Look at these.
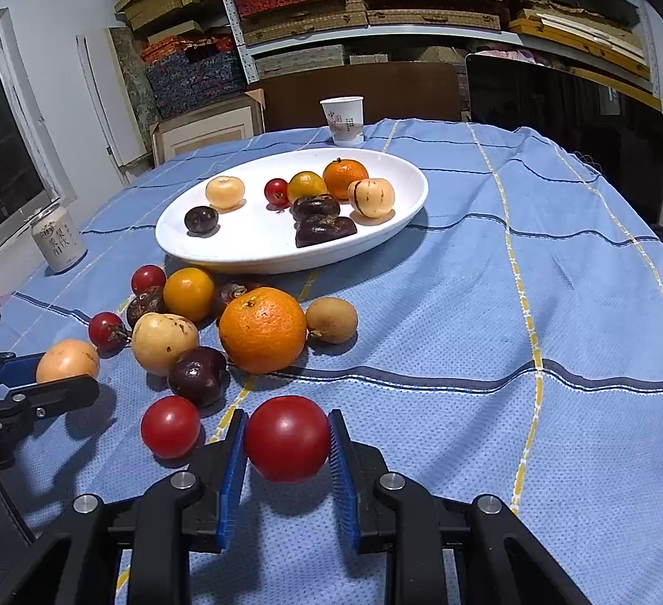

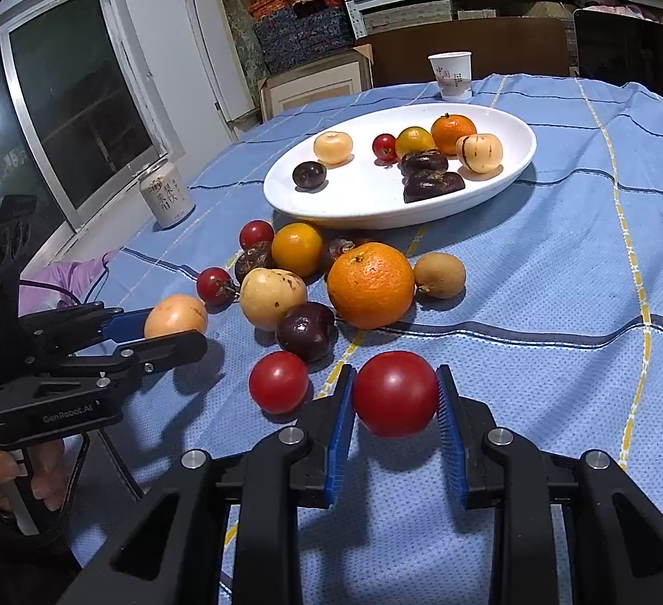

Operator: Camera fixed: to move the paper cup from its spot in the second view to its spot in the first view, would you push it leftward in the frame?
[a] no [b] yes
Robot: [b]
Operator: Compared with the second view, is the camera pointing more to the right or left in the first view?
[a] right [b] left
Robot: [a]
